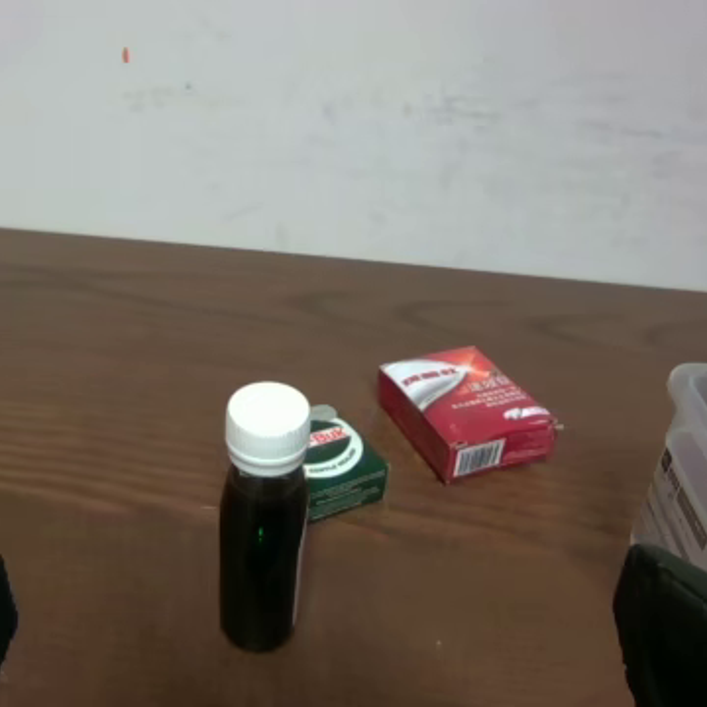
Suppose I mirror this picture across its vertical axis. Would the red box at x=476, y=423 then appear on the left or right?
(A) right
(B) left
Answer:
(B)
The red box at x=476, y=423 would end up on which side, left or right, if the picture were turned through 360°?
(A) right
(B) left
Answer:
(A)
